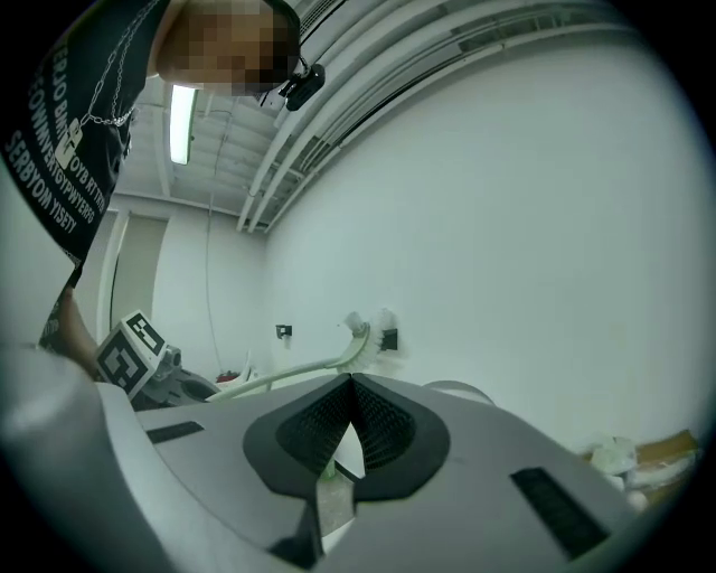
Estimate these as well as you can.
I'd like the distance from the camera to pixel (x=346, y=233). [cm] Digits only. 102.8
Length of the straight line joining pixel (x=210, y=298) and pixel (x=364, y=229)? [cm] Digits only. 215.9
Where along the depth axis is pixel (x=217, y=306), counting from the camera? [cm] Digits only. 184.4
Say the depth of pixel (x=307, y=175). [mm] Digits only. 1422
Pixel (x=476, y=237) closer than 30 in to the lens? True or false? true
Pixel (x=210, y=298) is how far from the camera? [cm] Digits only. 180.6
